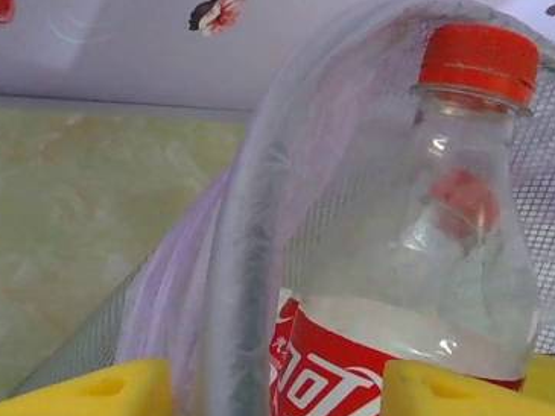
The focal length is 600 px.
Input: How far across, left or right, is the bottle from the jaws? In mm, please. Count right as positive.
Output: 38
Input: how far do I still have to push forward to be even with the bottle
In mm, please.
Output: 57
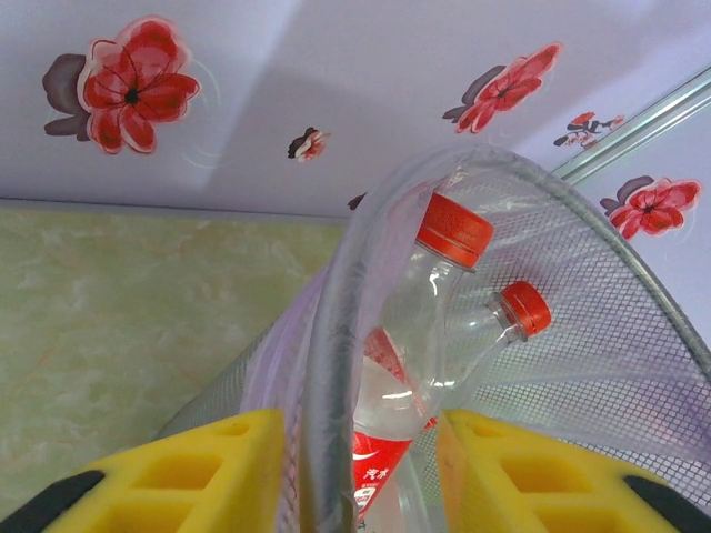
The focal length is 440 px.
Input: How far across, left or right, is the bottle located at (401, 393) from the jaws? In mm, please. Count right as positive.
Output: 15
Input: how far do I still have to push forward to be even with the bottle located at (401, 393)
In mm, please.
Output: 47
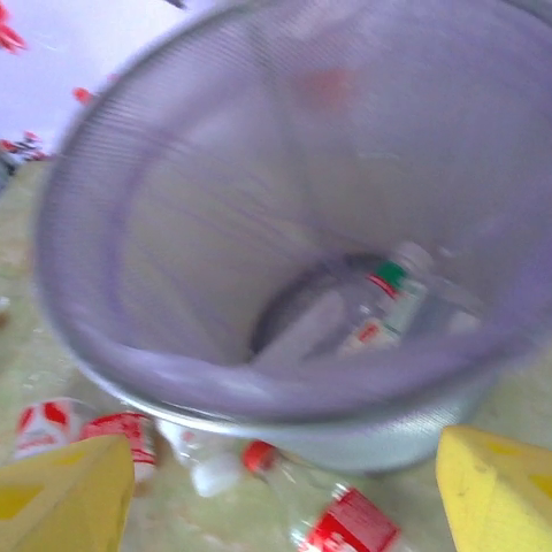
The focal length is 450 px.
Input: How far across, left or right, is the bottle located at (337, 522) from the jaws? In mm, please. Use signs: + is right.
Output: 41
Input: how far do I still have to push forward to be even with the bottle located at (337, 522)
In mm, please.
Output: 139
